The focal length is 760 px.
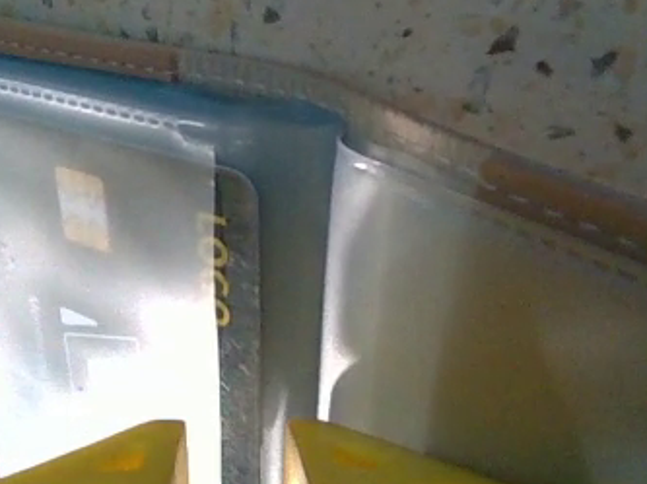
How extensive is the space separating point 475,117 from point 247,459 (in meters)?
0.05

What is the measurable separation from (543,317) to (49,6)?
0.247ft

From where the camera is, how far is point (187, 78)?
9.3cm

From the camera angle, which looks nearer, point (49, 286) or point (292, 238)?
point (292, 238)

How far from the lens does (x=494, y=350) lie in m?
0.08

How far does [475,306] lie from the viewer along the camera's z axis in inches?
3.12

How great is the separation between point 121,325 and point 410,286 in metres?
0.04

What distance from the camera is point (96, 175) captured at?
0.296 ft

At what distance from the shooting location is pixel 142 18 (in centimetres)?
9.4

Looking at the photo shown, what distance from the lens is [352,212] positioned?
0.08 meters

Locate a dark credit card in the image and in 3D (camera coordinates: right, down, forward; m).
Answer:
(239, 267), at (-0.010, 0.003, 0.086)

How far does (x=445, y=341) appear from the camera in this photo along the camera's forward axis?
8.2 centimetres

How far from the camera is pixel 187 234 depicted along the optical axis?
0.09 meters

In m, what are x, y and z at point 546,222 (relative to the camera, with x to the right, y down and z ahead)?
(0.021, -0.002, 0.074)

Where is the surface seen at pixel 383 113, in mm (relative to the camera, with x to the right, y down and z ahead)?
(6, -14, 82)

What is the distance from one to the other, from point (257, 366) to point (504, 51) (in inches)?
1.79

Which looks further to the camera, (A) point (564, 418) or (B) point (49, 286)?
(B) point (49, 286)
